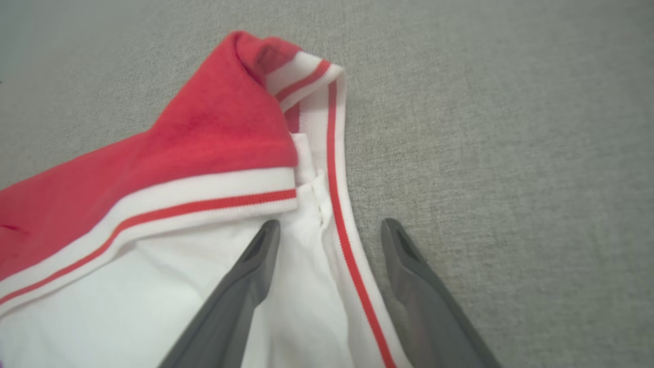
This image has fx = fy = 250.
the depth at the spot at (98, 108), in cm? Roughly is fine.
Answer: The camera is 19 centimetres from the spot at (98, 108).
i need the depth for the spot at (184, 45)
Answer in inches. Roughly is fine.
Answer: Somewhere near 7 inches.
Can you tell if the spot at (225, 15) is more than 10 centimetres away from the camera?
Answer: yes
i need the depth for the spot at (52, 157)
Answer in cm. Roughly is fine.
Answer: The depth is 19 centimetres.
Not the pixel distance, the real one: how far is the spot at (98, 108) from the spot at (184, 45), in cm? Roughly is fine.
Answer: Straight line: 9 centimetres.
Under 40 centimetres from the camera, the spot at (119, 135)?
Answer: yes
